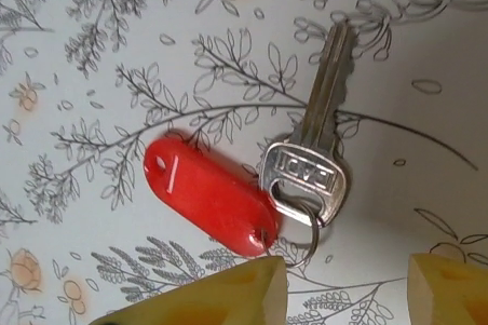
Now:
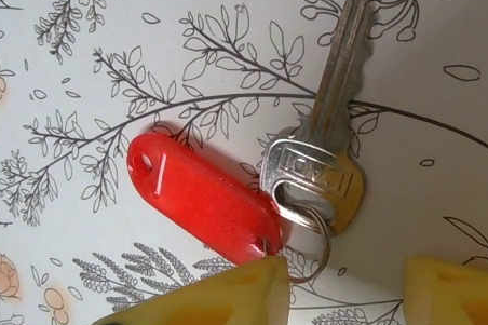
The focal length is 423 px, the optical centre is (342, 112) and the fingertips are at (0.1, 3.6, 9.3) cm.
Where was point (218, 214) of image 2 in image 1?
[222, 209]
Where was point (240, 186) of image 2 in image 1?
[242, 184]
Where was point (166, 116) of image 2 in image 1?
[179, 123]
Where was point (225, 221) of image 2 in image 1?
[228, 216]
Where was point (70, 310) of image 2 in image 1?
[87, 300]
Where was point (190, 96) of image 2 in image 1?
[200, 106]
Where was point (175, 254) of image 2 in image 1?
[183, 246]
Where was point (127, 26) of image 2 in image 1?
[146, 46]
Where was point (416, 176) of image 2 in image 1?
[390, 174]
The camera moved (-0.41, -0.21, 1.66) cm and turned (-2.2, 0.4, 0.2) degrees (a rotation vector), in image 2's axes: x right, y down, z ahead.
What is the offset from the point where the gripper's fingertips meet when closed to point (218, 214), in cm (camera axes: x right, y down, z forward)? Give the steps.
Same point in image 1: (222, 209)
Lens distortion: small
With the camera's turn undone = (222, 209) rotated by (2.2, -0.4, -0.2) degrees = (220, 193)
Disparity in y = 193 - 214 = -21 px
Pixels from centre = 193 - 112 = 81 px
Depth = (focal length * move down - pixels from centre * move ahead) / disparity = (423 * (-0.21) - 81 * 1.66) / (-21) = (-88.83 - 134.46) / (-21) = -223.29 / (-21) = 10.6 cm
Right of the camera = (x - centre x) * depth / focal length = (218 - 342) * 10.6 / 423 = -3.1 cm
Down from the camera = (y - centre y) * depth / focal length = (214 - 112) * 10.6 / 423 = 2.6 cm
Offset = (right, down, depth) - fingertips = (-3.1, 2.6, 10.6) - (0.1, 3.6, 9.3) = (-3.2, -1.0, 1.3) cm
Would the fingertips close on that exact spot? no
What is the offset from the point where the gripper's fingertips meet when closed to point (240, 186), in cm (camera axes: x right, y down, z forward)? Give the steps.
Same point in image 1: (242, 184)
Lens distortion: small
With the camera's turn undone = (242, 184) rotated by (2.2, -0.4, -0.2) degrees = (240, 168)
Disparity in y = 168 - 186 = -18 px
Pixels from centre = 168 - 112 = 56 px
Depth = (focal length * move down - pixels from centre * move ahead) / disparity = (423 * (-0.21) - 56 * 1.66) / (-18) = (-88.83 - 92.96) / (-18) = -181.79 / (-18) = 10.1 cm
Right of the camera = (x - centre x) * depth / focal length = (240 - 342) * 10.1 / 423 = -2.4 cm
Down from the camera = (y - centre y) * depth / focal length = (186 - 112) * 10.1 / 423 = 1.8 cm
Offset = (right, down, depth) - fingertips = (-2.4, 1.8, 10.1) - (0.1, 3.6, 9.3) = (-2.5, -1.8, 0.8) cm
Would the fingertips close on that exact spot? maybe
